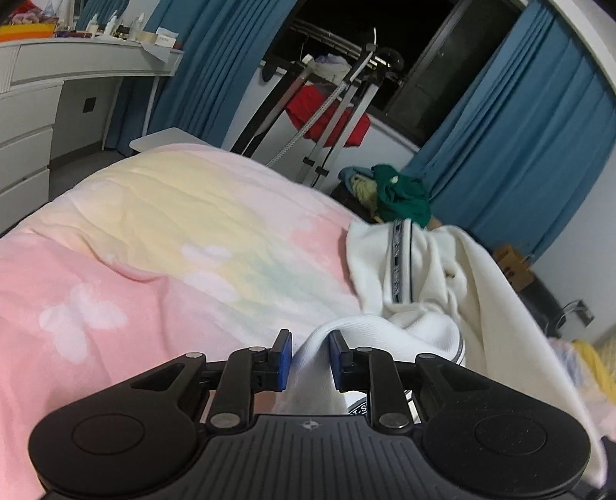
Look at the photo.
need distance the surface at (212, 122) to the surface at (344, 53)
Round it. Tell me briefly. It's about 116 cm.
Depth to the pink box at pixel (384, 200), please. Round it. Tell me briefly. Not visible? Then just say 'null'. null
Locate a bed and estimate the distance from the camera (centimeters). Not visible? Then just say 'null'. (154, 238), 27 cm
